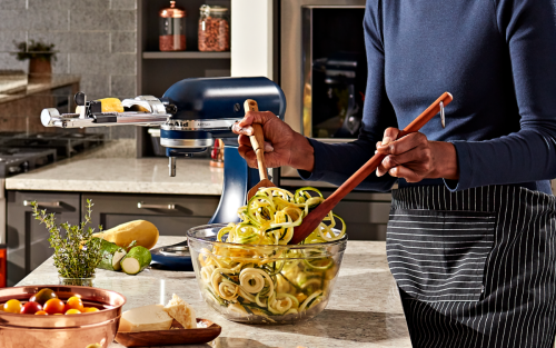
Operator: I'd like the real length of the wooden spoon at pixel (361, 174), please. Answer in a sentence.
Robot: Tip to tip, the wooden spoon at pixel (361, 174) measures about 0.33 meters.
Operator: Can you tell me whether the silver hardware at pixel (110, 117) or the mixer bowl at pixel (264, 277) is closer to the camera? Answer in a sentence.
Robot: Checking the silver hardware at pixel (110, 117) against the mixer bowl at pixel (264, 277), the one with less depth is the mixer bowl.
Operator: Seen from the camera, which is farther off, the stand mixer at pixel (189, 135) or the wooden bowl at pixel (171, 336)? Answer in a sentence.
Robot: As for the stand mixer at pixel (189, 135) and the wooden bowl at pixel (171, 336), the farther away is the stand mixer.
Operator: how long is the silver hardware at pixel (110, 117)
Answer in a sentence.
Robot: The longest measurement of the silver hardware at pixel (110, 117) is around 0.23 meters.
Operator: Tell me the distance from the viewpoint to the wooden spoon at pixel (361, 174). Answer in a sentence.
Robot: The range from the camera to the wooden spoon at pixel (361, 174) is 1.43 meters.
